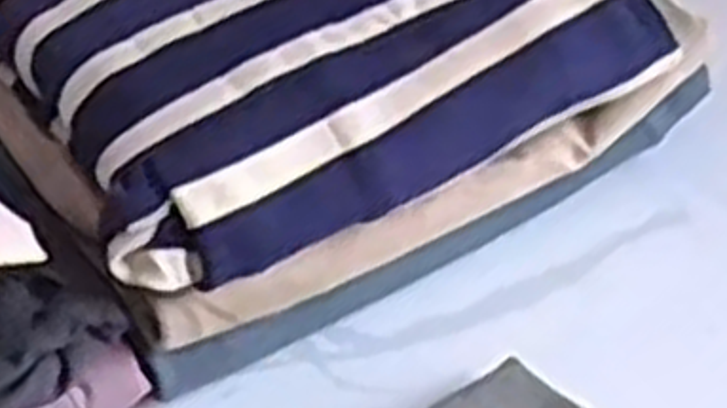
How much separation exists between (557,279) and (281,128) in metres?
0.127

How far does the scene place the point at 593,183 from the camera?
21.90 inches

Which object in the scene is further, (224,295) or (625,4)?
(625,4)

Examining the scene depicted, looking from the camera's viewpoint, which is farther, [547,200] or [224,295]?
[547,200]

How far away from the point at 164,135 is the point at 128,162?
0.015 meters

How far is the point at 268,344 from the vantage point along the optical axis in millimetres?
484

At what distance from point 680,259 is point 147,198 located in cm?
20.7

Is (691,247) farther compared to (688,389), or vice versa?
(691,247)

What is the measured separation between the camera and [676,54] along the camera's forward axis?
1.739ft

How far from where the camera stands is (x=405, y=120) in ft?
1.563

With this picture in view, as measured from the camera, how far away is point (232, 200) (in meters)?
0.438

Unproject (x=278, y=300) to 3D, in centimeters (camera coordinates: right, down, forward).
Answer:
(-2.8, 3.2, 46.7)

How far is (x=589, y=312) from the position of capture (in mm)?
505

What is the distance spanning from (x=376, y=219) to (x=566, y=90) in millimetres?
88

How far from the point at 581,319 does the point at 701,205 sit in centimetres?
8.0

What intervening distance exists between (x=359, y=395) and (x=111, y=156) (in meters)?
0.116

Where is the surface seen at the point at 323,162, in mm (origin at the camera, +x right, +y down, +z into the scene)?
(-13, -13, 456)

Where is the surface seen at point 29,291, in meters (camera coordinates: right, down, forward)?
(-0.100, 0.026, 0.420)

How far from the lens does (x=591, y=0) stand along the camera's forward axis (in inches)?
20.93

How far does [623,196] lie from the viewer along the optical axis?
21.72 inches

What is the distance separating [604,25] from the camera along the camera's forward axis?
1.726ft
